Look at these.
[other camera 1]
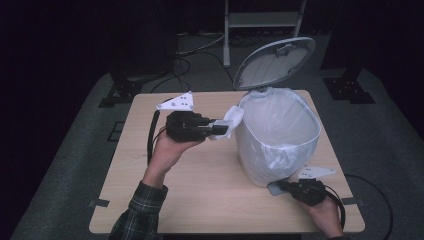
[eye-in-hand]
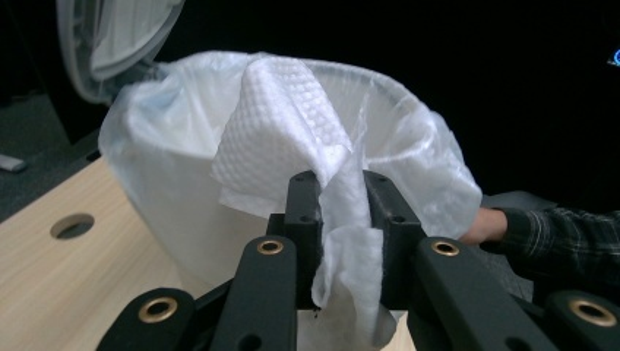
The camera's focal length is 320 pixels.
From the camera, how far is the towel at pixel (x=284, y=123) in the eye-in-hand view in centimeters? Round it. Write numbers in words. twelve centimetres
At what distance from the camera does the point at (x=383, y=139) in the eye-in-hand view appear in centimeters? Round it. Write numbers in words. twenty-six centimetres
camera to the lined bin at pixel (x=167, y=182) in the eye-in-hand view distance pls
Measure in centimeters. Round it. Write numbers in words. seventeen centimetres
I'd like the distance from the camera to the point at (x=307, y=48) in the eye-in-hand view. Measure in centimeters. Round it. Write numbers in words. one hundred eleven centimetres
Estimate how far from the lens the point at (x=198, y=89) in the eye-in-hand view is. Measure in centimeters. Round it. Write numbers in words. twenty-eight centimetres
